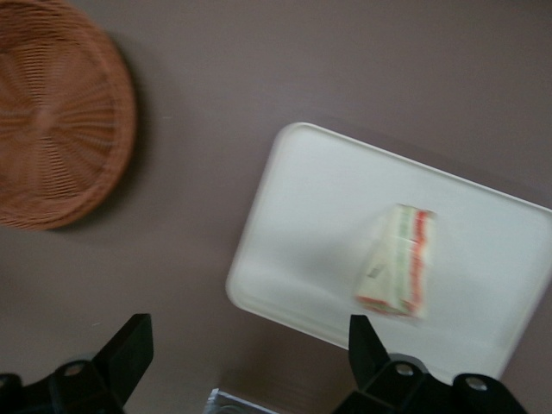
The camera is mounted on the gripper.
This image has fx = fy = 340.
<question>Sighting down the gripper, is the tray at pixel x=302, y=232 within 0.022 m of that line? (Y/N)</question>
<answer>N</answer>
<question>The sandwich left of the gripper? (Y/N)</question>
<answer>N</answer>
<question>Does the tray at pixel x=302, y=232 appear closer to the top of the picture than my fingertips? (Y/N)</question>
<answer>Y.</answer>
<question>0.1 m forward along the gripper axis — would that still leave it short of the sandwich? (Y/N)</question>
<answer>Y</answer>
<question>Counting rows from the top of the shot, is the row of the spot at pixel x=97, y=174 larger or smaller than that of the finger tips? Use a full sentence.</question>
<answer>The row number is smaller for the spot at pixel x=97, y=174.</answer>
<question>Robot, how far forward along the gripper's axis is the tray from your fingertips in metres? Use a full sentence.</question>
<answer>The axial distance from the jaws to the tray is 0.281 m.</answer>
